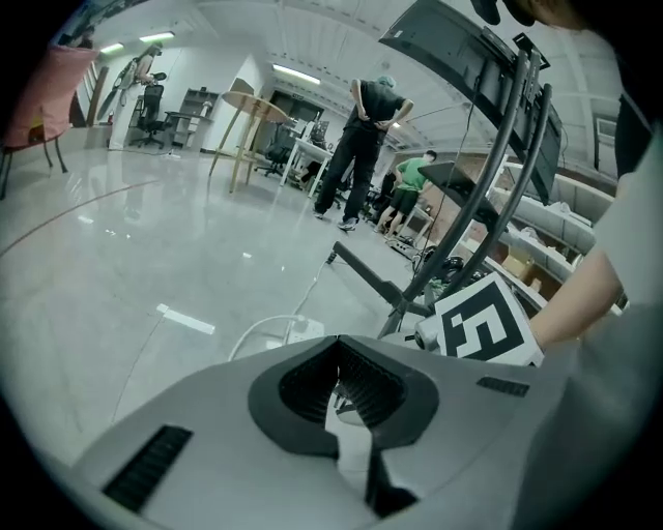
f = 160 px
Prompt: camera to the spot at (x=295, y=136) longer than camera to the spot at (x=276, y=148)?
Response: yes

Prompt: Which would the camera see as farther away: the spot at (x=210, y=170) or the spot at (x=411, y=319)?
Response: the spot at (x=210, y=170)

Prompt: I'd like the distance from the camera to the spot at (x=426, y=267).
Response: 20.3 inches

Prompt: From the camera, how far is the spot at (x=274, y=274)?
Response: 21.2 inches

